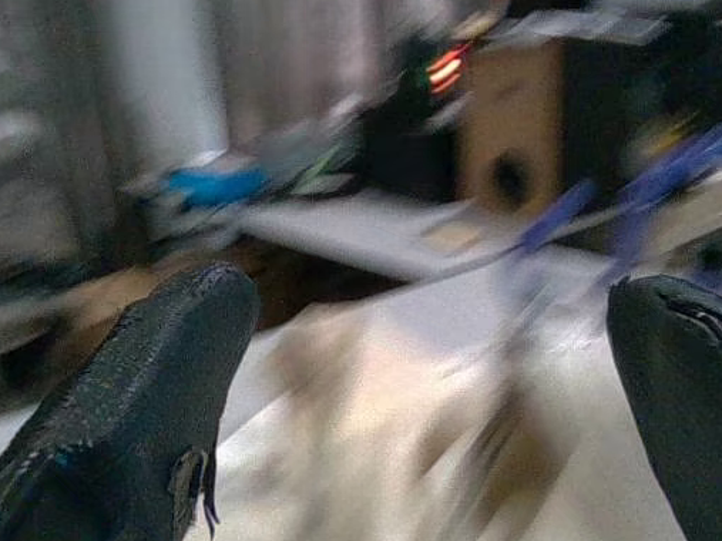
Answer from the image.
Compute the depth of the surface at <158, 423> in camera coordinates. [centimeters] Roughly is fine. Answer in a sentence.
Looking through the camera, the surface at <158, 423> is about 7 centimeters away.
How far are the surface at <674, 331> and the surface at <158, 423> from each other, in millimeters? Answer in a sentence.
The segment joining the surface at <674, 331> and the surface at <158, 423> has a length of 69 millimeters.
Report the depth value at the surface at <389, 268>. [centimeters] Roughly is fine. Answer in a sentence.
In camera coordinates, the surface at <389, 268> has a depth of 90 centimeters.
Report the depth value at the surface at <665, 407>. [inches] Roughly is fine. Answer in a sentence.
The surface at <665, 407> has a depth from the camera of 3 inches.
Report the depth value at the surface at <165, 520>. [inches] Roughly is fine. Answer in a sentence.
The estimated depth of the surface at <165, 520> from the camera is 3 inches.
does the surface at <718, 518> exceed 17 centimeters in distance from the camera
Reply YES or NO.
NO
